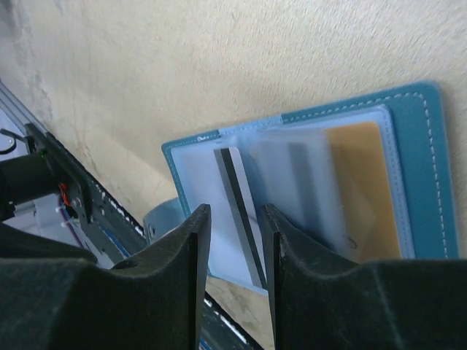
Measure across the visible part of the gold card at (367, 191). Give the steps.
Real size ≈ 1.9 cm
Endpoints: (341, 196), (389, 188)
Size in the image = √((389 − 341)² + (196 − 188)²) = 49 px
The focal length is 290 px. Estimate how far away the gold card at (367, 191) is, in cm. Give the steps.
Distance from the camera = focal length × real size / size in the image = 290 × 1.9 / 49 = 11.2 cm
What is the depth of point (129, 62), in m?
0.202
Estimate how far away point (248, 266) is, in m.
0.171
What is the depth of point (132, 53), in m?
0.195
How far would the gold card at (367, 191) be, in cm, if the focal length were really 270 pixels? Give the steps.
Distance from the camera = focal length × real size / size in the image = 270 × 1.9 / 49 = 10.5 cm
